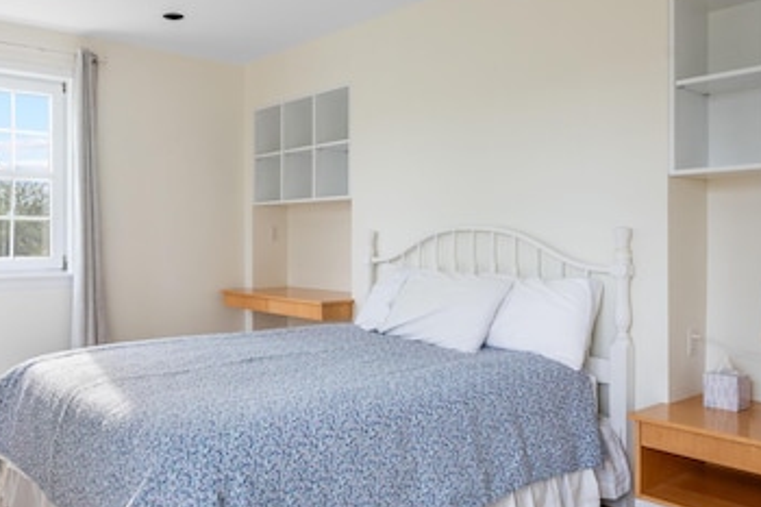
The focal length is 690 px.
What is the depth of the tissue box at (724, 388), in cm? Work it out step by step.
Edge pixels: (702, 392), (751, 392)
Real size ≈ 19.0 cm
Apparent size = 751 − 702 = 49 px
Distance = focal length × real size ÷ apparent size = 690 × 19.0 ÷ 49 = 267.6 cm
